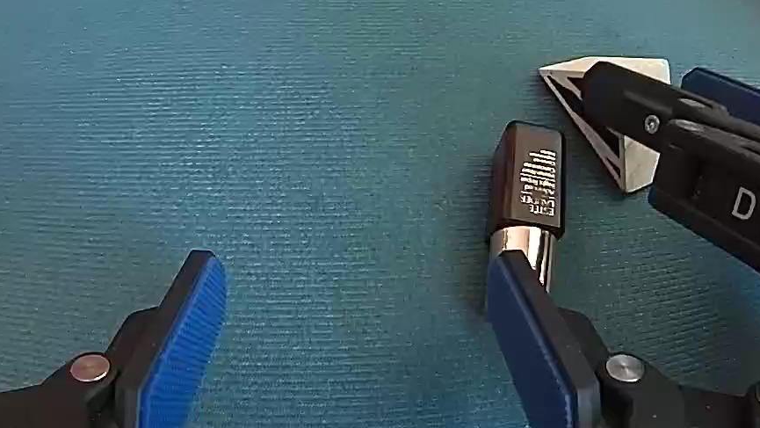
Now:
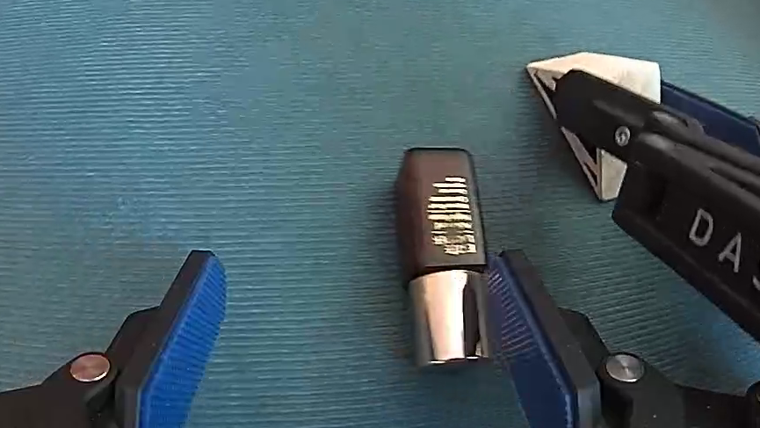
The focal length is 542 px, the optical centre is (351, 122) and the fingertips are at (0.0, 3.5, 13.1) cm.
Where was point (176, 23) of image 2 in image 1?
[239, 20]
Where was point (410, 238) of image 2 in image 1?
[497, 203]
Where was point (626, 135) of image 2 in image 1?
[655, 123]
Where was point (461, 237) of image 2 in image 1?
[545, 201]
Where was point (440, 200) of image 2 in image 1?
[531, 167]
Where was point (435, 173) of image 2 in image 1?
[529, 144]
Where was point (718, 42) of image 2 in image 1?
[759, 43]
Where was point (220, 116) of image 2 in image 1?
[276, 111]
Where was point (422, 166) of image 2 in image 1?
[518, 136]
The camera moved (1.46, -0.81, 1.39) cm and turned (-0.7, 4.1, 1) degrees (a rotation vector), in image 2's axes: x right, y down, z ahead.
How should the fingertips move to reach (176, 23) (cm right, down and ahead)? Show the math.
Match in image 1: (239, 20)
Lens distortion: too large to triangulate
Depth: about 19.9 cm
Right of the camera: about -6.8 cm
Down from the camera: about -3.8 cm
From the fingertips = (right, down, depth) - fingertips = (-6.8, -3.8, 19.9) - (0.0, 3.5, 13.1) = (-6.8, -7.3, 6.8) cm
Would closing now pinch that exact spot? no
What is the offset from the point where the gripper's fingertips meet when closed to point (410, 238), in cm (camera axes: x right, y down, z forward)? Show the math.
Match in image 1: (497, 203)
Lens distortion: too large to triangulate
Depth: about 13.4 cm
Right of the camera = (x - centre x) * depth / focal length = (410 - 351) * 13.4 / 542 = 1.5 cm
Down from the camera = (y - centre y) * depth / focal length = (238 - 122) * 13.4 / 542 = 2.9 cm
From the fingertips = (right, down, depth) - fingertips = (1.5, 2.9, 13.4) - (0.0, 3.5, 13.1) = (1.5, -0.6, 0.3) cm
Would closing now pinch that exact spot? yes
